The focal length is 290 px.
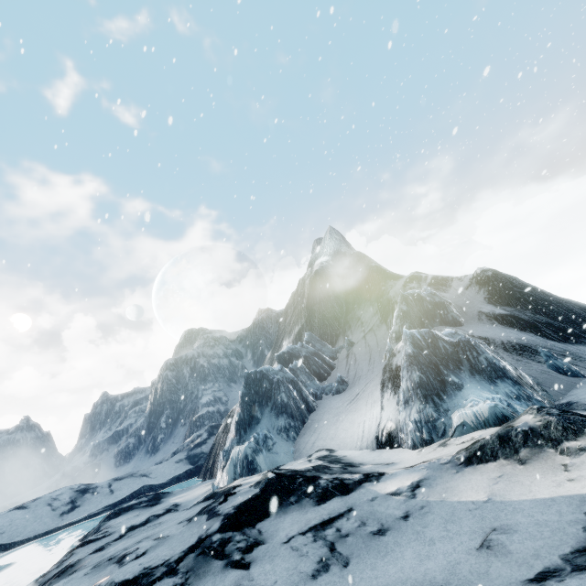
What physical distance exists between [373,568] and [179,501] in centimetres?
1775

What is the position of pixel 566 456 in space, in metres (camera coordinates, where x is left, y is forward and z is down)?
(-6.58, 7.05, 3.94)

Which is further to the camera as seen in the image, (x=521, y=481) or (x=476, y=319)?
(x=476, y=319)

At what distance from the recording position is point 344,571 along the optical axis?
593cm

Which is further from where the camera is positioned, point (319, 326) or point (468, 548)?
point (319, 326)

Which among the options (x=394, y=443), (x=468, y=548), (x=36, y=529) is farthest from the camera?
(x=36, y=529)

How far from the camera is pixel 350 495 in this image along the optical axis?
363 inches

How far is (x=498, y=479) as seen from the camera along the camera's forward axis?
293 inches

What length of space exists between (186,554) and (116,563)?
274 cm

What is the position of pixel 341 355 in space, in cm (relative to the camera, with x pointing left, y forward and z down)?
(-563, 3366, 720)

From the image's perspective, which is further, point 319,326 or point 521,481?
point 319,326

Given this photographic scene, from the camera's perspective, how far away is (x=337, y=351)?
1383 inches

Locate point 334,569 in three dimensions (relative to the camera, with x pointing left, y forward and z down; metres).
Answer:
(-0.86, 6.04, 5.71)

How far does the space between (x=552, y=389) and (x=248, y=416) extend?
1979 centimetres

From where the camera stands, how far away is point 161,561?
8008 millimetres

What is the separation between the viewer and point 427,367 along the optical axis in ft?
55.6

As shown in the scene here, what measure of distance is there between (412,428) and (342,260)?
38.5 meters

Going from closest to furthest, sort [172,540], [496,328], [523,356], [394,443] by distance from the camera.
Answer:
1. [172,540]
2. [394,443]
3. [523,356]
4. [496,328]

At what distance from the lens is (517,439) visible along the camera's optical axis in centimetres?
845

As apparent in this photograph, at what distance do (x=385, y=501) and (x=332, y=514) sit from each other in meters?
1.52

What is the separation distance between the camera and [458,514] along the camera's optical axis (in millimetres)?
6707

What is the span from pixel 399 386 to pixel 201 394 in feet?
174

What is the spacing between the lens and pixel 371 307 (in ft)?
127
